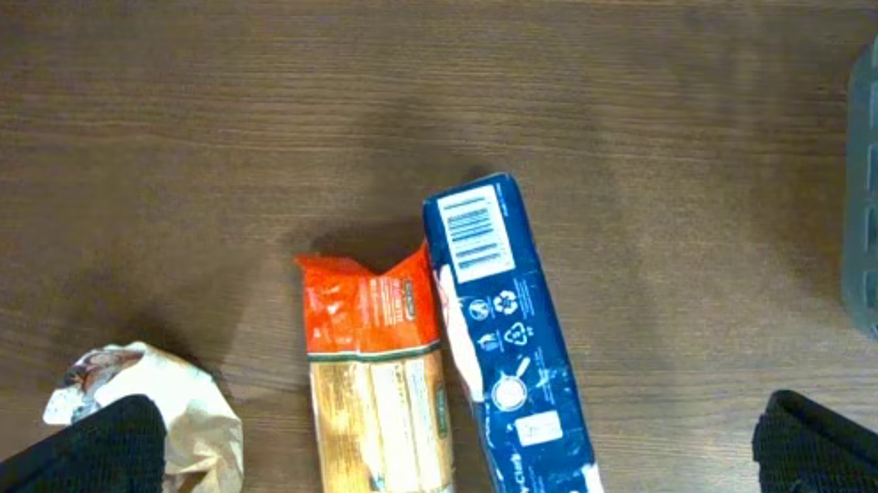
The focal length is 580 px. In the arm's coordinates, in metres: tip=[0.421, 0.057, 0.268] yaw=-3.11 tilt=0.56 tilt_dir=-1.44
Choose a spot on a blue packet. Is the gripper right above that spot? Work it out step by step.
Blue packet: pixel (502, 325)
Spot straight below the gripper: (499, 328)
Error right in the image ≈ 0.002 m
Error up in the image ≈ 0.001 m
Image right, in the arm's axes = (cos(yaw), sin(yaw)) = (cos(-3.11), sin(-3.11)) = (-1.000, -0.032)
Image up, in the arm's axes = (-sin(yaw), cos(yaw)) = (0.032, -1.000)
Move = error right · image right + error up · image up = 0.002 · (-1.000, -0.032) + 0.001 · (0.032, -1.000) = (-0.002, -0.001) m
New position = tip + move = (0.421, 0.057) + (-0.002, -0.001) = (0.419, 0.056) m
Length of the move = √((-0.002)² + (-0.001)²) = 0.002 m
Lined up (within 0.02 m)? 0.002 < 0.02, so yes
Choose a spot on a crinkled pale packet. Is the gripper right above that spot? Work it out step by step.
Crinkled pale packet: pixel (119, 371)
Spot straight below the gripper: (499, 328)
Error right in the image ≈ -0.216 m
Error up in the image ≈ -0.030 m
Image right, in the arm's axes = (cos(yaw), sin(yaw)) = (cos(-3.11), sin(-3.11)) = (-1.000, -0.032)
Image up, in the arm's axes = (-sin(yaw), cos(yaw)) = (0.032, -1.000)
Move = error right · image right + error up · image up = -0.216 · (-1.000, -0.032) + (-0.030) · (0.032, -1.000) = (0.215, 0.037) m
New position = tip + move = (0.421, 0.057) + (0.215, 0.037) = (0.636, 0.094) m
Length of the move = √(0.215² + 0.037²) = 0.218 m
Lined up (within 0.02 m)? 0.218 ≥ 0.02, so no
